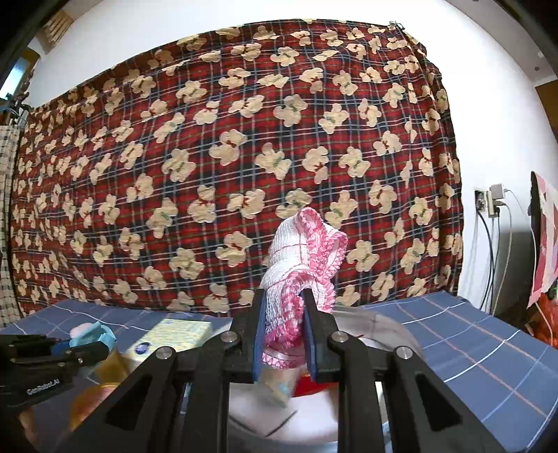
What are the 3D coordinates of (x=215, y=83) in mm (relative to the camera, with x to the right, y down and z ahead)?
(-159, -377, 397)

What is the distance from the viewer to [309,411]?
0.17 meters

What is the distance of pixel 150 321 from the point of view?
38.5 cm

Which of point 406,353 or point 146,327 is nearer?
point 406,353

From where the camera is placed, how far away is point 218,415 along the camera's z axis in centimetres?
4.3

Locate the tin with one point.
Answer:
(383,322)

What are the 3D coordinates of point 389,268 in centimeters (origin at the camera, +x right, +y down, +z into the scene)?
(26.0, 6.9, 46.6)

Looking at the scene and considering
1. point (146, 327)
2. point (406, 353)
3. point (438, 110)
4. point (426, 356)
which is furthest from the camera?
point (438, 110)

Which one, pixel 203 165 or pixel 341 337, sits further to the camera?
pixel 203 165

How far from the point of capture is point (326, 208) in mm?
449

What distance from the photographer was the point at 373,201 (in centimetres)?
44.7

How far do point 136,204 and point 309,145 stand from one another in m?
0.40

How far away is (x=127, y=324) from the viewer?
1.173 ft

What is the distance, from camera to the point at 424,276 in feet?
1.56

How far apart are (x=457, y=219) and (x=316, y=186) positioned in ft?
1.31

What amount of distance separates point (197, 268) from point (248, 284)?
4.54 inches

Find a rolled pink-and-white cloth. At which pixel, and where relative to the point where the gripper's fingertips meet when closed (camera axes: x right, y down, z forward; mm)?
[301,251], offset (11, -29, 4)

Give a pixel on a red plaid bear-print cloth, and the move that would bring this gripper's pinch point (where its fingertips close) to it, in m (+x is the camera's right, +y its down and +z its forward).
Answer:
(243,139), offset (-0.077, -0.240, 0.265)

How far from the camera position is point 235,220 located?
42.3 centimetres

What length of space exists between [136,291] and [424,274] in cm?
73.7
